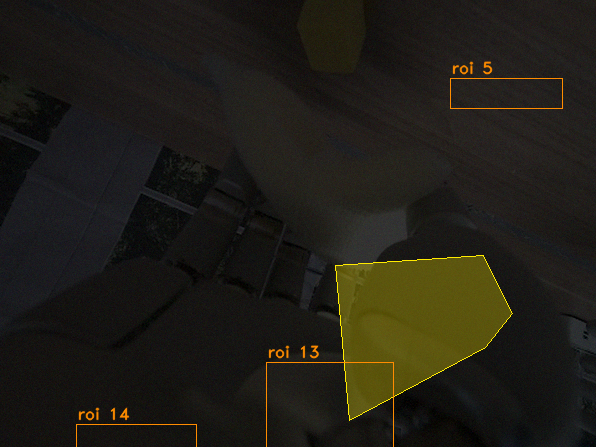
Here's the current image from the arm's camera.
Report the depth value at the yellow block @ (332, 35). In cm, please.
About 12.9 cm
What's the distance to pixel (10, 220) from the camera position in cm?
About 45.5 cm
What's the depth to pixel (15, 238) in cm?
About 45.3 cm
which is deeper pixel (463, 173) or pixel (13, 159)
Pixel (13, 159)
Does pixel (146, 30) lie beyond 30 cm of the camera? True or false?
False
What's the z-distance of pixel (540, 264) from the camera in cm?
About 32.9 cm
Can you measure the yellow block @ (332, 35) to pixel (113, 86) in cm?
About 32.9 cm
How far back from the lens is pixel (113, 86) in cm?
About 35.2 cm
